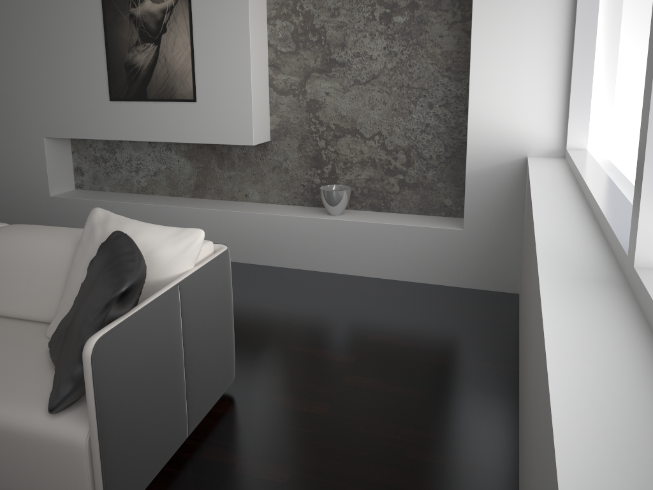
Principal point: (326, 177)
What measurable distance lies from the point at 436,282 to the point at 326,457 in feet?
5.92

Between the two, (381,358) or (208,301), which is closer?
(208,301)

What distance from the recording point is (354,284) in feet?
12.1

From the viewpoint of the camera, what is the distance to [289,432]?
7.20ft

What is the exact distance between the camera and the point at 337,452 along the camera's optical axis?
208 centimetres

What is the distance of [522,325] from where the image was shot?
2.50 m

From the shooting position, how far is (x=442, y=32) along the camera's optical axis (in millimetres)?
3645

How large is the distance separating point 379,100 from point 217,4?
1276mm

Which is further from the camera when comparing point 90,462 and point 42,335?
point 42,335

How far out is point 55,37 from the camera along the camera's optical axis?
4.29 m

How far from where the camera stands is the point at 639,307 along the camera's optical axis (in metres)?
1.24

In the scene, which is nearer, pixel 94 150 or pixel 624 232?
pixel 624 232

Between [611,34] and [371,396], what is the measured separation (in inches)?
91.0

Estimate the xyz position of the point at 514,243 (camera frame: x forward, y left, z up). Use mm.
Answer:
(3467, -1164, -406)

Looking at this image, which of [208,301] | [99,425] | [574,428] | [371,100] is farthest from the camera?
[371,100]

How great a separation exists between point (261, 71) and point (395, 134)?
104 centimetres

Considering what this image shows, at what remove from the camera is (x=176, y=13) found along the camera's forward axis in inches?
154

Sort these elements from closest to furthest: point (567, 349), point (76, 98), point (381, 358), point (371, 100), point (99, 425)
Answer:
point (567, 349)
point (99, 425)
point (381, 358)
point (371, 100)
point (76, 98)

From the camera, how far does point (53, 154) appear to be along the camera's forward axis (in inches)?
181

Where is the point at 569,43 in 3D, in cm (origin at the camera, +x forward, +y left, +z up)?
(317, -137, 76)

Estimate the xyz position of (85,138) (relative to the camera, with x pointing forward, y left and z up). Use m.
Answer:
(4.37, 1.88, 0.30)

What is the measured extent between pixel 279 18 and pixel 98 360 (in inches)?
115

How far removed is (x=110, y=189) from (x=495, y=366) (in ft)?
11.3
